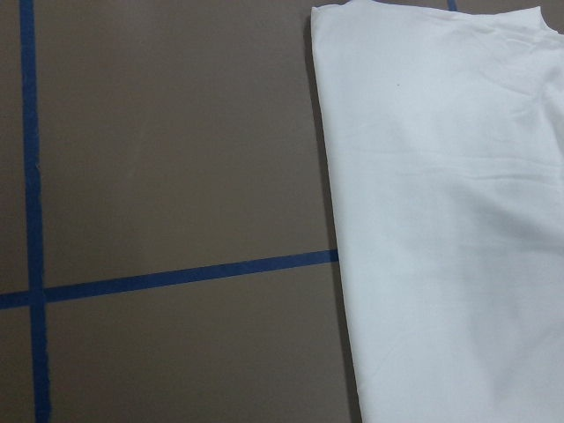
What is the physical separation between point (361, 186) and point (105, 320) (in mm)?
224

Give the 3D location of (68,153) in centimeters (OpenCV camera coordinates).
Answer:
(-15.7, -4.4, 30.1)

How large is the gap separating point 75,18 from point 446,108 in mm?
335

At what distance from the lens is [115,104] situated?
0.318 metres

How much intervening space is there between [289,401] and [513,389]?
193 millimetres

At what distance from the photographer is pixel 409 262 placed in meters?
0.343

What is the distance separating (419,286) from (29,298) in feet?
0.952

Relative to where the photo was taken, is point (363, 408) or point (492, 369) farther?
point (492, 369)

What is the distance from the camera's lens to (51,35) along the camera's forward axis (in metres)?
0.317

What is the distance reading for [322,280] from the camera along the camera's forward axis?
326 mm

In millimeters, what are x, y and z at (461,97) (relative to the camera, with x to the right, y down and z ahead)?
(176, -115, 404)

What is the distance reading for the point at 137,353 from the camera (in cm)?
28.3

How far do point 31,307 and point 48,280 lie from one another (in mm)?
20

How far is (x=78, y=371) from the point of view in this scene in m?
0.272

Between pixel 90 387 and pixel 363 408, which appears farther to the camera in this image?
pixel 363 408

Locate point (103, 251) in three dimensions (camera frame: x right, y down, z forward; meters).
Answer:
(-0.127, 0.027, 0.292)

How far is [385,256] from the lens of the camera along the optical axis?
338 millimetres

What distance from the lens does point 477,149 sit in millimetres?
392

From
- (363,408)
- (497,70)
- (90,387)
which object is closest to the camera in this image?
(90,387)

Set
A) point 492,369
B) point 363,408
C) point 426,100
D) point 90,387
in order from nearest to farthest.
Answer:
1. point 90,387
2. point 363,408
3. point 492,369
4. point 426,100

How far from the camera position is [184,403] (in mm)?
283

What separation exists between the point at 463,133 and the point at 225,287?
0.268 metres

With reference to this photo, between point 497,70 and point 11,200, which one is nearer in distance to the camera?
point 11,200
